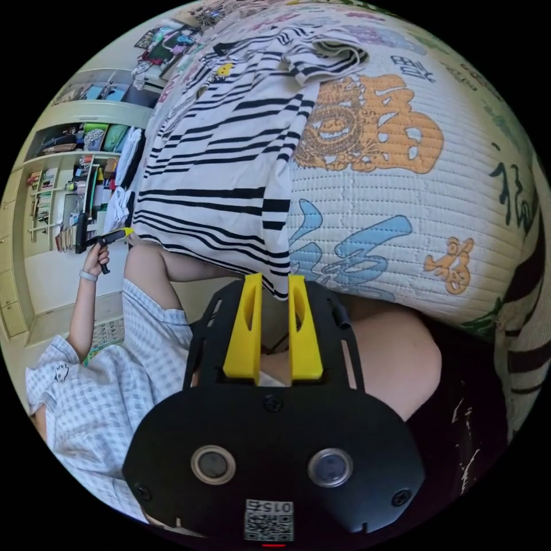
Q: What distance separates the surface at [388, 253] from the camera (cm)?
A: It's roughly 12.7 cm from the lens.
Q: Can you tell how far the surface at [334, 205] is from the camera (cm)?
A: Close to 13.8 cm.
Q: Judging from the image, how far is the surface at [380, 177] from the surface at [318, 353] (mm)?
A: Best guess: 154 mm.
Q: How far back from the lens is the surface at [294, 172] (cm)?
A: Estimated at 14.6 cm.
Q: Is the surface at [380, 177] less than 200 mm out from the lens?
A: yes
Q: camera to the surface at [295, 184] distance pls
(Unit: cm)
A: 14.8 cm.
